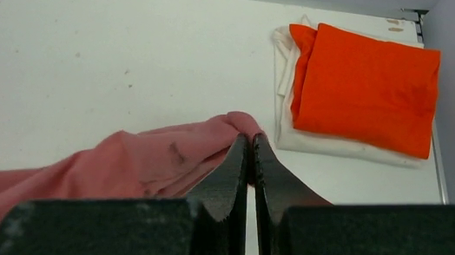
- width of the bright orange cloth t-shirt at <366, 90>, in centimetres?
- Best guess: 23.5 centimetres.
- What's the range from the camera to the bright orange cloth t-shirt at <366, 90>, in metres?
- 0.565 metres.
